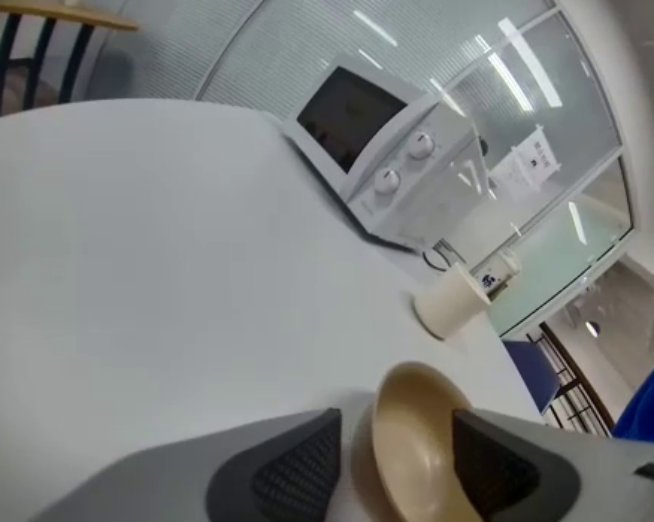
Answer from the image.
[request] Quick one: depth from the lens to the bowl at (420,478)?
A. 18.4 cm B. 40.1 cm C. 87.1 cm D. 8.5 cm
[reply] D
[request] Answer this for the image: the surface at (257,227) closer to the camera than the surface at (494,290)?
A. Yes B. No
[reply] A
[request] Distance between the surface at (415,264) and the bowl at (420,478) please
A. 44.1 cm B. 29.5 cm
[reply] A
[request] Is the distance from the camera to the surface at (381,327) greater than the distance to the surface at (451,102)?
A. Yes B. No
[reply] B
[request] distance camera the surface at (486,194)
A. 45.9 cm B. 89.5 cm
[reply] A
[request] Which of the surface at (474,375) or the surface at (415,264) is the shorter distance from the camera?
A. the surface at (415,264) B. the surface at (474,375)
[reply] B
